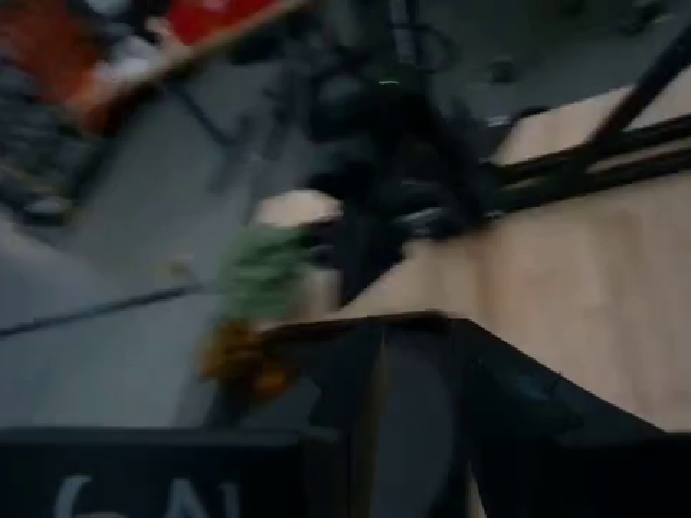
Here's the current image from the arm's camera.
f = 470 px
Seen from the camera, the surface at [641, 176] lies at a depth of 21.8 inches.
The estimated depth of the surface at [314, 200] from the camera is 31.2 inches.
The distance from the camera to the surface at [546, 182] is 23.1 inches.
